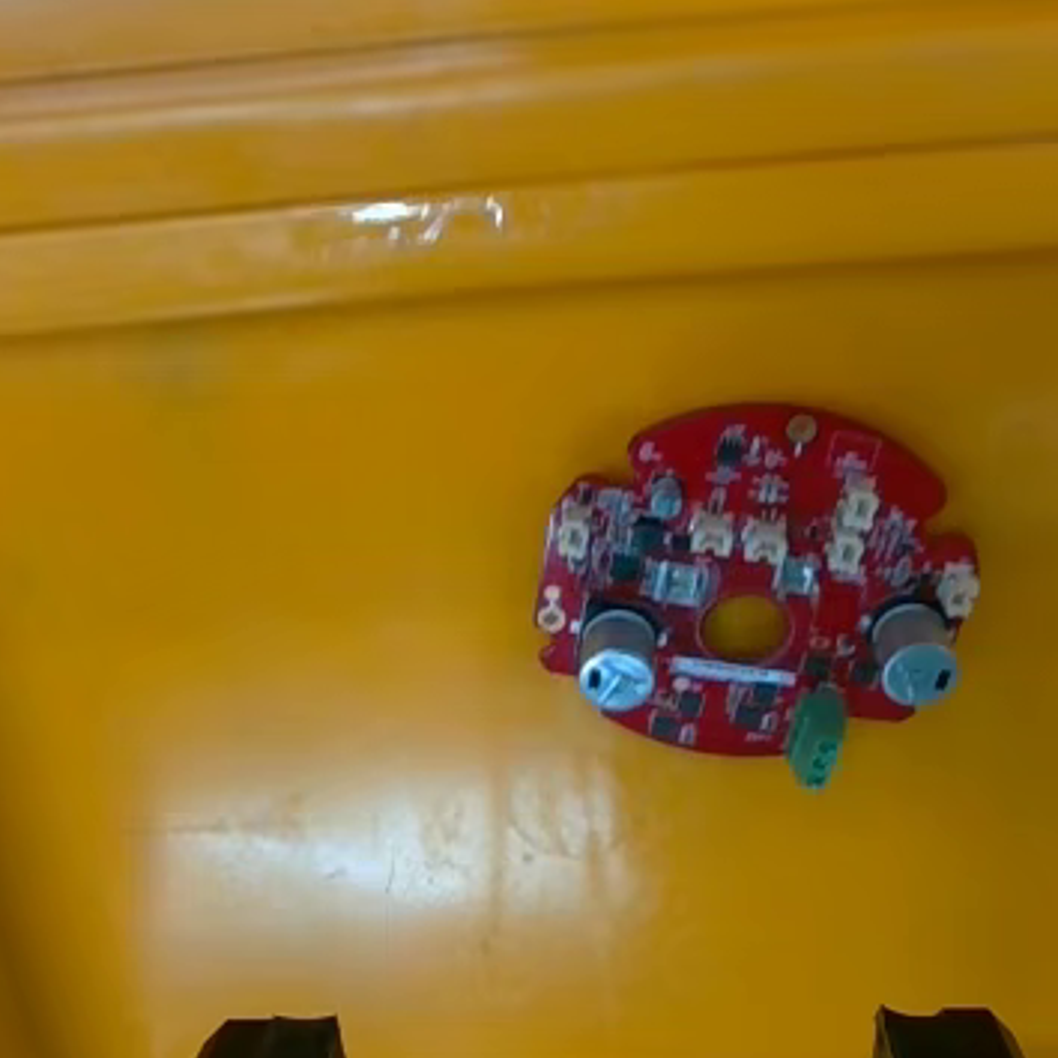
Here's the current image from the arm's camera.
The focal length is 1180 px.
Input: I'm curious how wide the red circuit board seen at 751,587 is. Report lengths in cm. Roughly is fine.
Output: Best guess: 9 cm.
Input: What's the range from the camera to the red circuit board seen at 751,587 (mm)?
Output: 248 mm.
